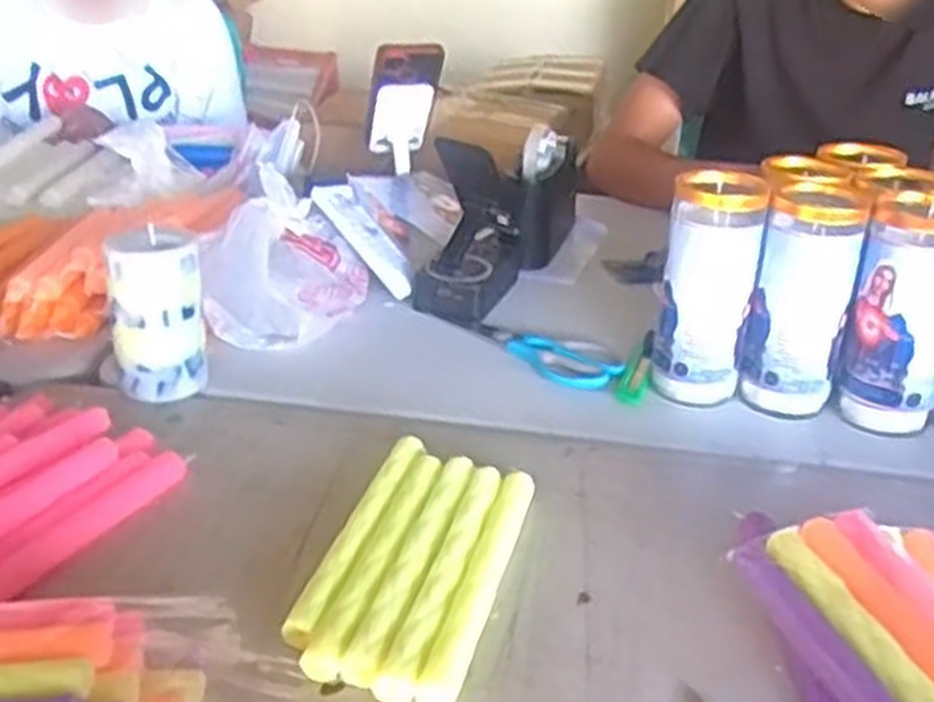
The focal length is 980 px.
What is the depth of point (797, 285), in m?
0.75
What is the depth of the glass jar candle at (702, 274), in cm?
80.0
